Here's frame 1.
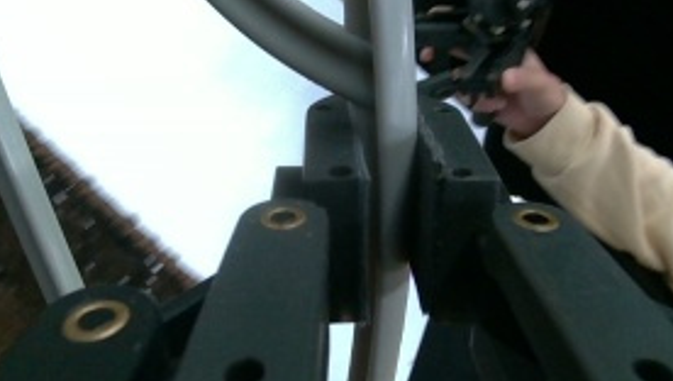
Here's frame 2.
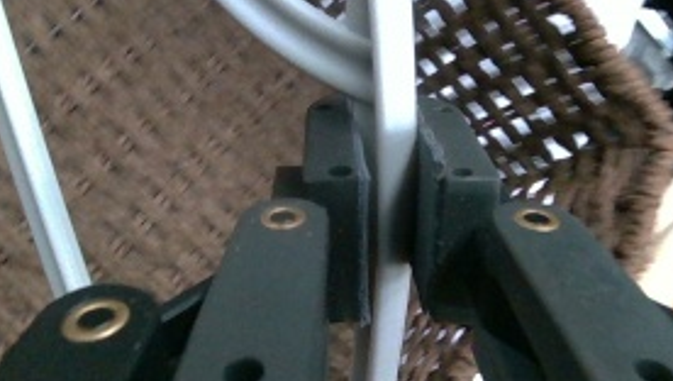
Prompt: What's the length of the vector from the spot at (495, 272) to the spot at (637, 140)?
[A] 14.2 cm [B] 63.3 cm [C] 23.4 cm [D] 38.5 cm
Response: A

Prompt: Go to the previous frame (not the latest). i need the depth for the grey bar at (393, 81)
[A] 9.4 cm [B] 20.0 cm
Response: A

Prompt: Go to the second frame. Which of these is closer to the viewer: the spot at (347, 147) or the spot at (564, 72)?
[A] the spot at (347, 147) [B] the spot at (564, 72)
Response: A

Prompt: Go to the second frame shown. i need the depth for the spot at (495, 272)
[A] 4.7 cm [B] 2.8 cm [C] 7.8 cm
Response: C

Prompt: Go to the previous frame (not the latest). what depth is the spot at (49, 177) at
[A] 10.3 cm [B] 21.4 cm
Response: B

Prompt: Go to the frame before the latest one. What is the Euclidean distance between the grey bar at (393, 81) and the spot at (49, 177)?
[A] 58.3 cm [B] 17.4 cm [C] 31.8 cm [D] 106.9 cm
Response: B

